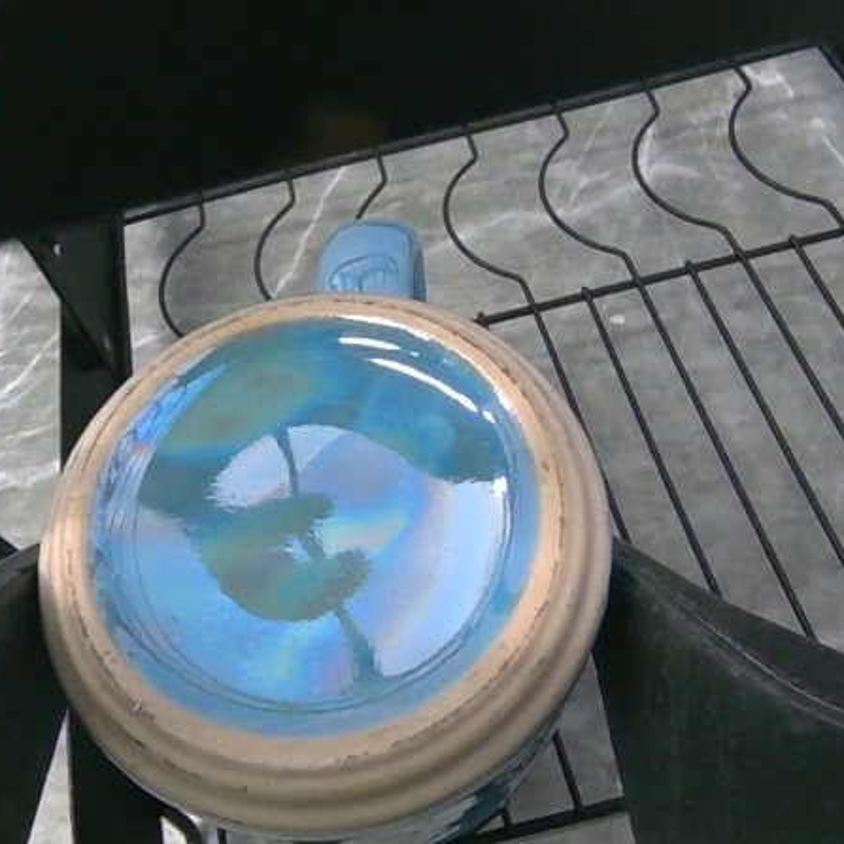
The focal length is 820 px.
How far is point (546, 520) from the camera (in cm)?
11.0
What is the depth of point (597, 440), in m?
0.268
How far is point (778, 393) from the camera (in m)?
0.269
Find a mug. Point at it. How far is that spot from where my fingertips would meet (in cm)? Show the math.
Where the fingertips would meet: at (336, 552), depth ~ 14.9 cm
Mug: at (327, 533), depth ~ 11.4 cm
Forward = object depth - fingertip depth = 11.4 - 14.9 = -3.5 cm
Right of the fingertips ~ 0.0 cm
Down from the fingertips ~ -0.7 cm
Total distance = sqrt(forward**2 + right**2 + down**2) = sqrt((-3.5)**2 + 0.0**2 + (-0.7)**2) = 3.6 cm
